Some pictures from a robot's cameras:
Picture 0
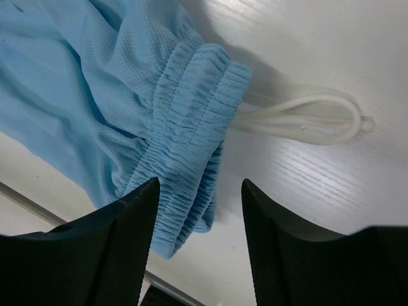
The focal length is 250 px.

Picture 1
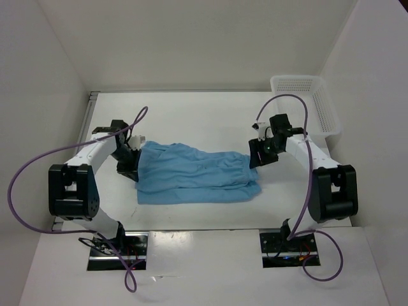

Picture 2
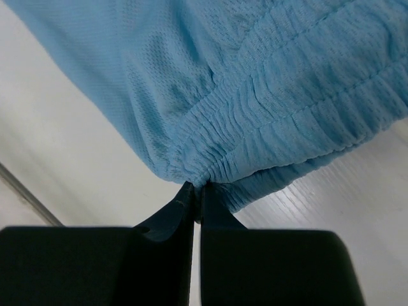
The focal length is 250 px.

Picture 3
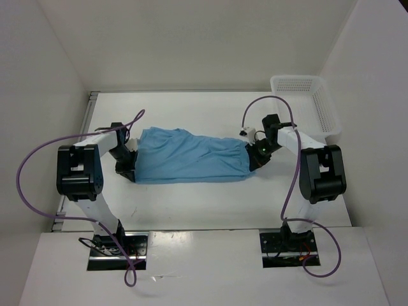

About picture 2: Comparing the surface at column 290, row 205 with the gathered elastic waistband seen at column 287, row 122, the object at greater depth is the surface at column 290, row 205.
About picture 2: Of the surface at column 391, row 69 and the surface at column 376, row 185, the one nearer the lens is the surface at column 391, row 69.
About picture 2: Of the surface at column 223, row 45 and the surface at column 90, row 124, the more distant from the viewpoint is the surface at column 90, row 124.
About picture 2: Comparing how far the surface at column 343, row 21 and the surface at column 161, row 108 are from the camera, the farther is the surface at column 161, row 108.
